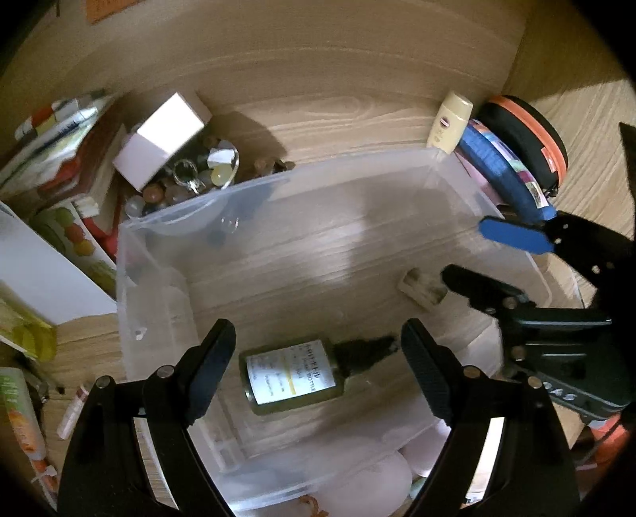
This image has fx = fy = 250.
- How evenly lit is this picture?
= The middle is brightly lit, while the corners of the picture fall off into darkness.
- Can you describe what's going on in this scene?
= Black grippers hover over a translucent plastic bin on a wood-grain surface, with a labelled dark bottle and a small pale object seen in the bin area. Around the bin are a pale box, a cluster of shiny round beads or stones, small bottles, colourful pouches and some books or packets.
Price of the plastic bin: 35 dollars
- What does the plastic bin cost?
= The plastic bin costs 35 dollars.
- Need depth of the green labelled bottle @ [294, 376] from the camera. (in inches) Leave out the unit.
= 4.4
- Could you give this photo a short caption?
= Black robot grippers reach over a clear plastic bin surrounded by assorted household items.
